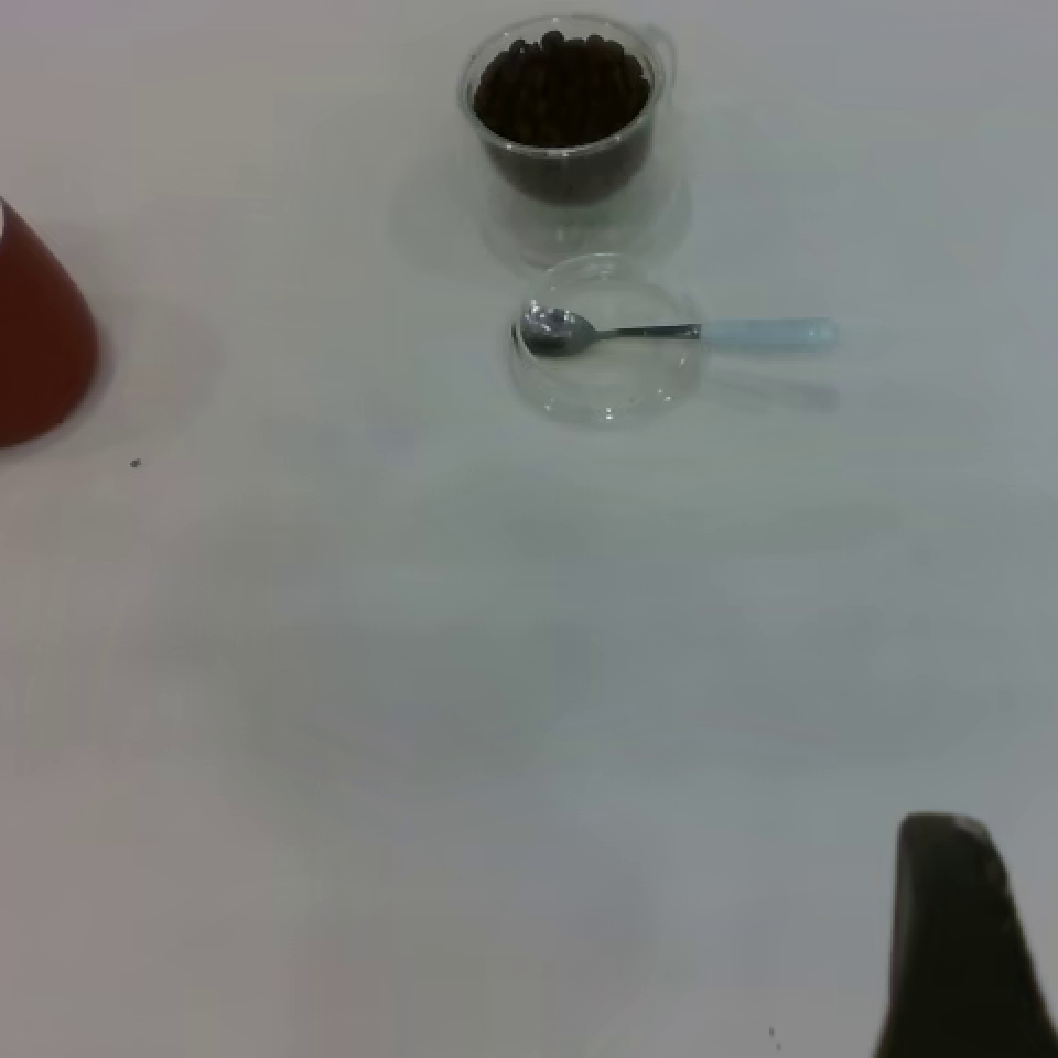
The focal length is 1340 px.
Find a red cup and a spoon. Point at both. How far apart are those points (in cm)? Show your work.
Red cup: pixel (42, 325), depth ≈ 54.2 cm
Spoon: pixel (552, 331), depth ≈ 59.3 cm
Difference in the image plane ≈ 19.8 cm
Depth difference = 59.3 − 54.2 = 5.1 cm
Distance = √(difference in the image plane² + depth difference²) = √(19.8² + 5.1²) = 20.4 cm
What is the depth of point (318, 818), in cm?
48.7
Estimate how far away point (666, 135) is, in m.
0.66
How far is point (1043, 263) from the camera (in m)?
0.60
